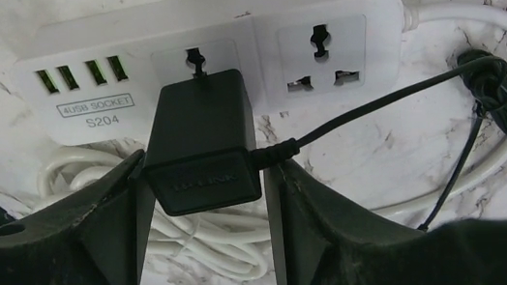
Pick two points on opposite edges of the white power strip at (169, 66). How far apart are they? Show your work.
True size ~ 15.8 cm
Endpoints: (23, 96), (403, 20)
Size in the image = sqrt((403 - 23)**2 + (96 - 20)**2) = 388 px
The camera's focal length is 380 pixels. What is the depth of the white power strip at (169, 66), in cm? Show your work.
Distance = focal length * true size / size in the image = 380 * 15.8 / 388 = 15.5 cm
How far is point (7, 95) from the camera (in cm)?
20.0
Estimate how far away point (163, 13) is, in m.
0.157
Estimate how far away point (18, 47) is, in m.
0.182
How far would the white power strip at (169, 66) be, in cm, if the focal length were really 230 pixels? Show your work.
Distance = focal length * true size / size in the image = 230 * 15.8 / 388 = 9.4 cm
